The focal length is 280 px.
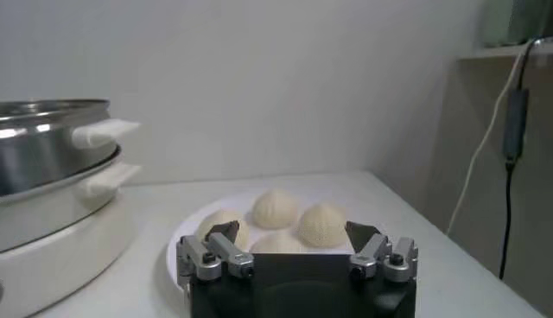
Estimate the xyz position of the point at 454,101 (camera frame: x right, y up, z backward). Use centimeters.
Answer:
(42.2, 14.1, -67.6)

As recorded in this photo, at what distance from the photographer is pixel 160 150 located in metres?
0.638

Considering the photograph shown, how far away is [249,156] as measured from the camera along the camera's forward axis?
0.663 m

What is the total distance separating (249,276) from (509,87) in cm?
79.6

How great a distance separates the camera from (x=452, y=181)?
74.6 centimetres

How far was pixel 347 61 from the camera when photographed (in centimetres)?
61.8

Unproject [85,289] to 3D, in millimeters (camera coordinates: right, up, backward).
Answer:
(-255, -170, -368)

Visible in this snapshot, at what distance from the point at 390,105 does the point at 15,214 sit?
2.217ft

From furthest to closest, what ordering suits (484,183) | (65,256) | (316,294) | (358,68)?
(484,183), (358,68), (65,256), (316,294)

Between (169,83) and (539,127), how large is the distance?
2.591 ft

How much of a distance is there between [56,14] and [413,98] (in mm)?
762

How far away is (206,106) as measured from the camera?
24.27 inches

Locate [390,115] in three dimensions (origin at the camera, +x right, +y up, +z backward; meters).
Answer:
(0.264, 0.107, -0.671)

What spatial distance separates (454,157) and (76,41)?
0.898 metres

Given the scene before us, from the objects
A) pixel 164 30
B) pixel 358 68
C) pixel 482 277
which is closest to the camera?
pixel 482 277

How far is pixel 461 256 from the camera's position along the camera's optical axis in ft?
1.422

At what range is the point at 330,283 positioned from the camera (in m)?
0.139

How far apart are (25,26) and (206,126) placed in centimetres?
38.0

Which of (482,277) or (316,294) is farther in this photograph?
(482,277)

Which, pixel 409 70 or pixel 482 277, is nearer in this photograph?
pixel 482 277

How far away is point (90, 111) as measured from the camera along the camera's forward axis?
363 millimetres

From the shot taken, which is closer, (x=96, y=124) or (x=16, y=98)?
(x=96, y=124)

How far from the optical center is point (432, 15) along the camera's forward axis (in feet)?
1.989
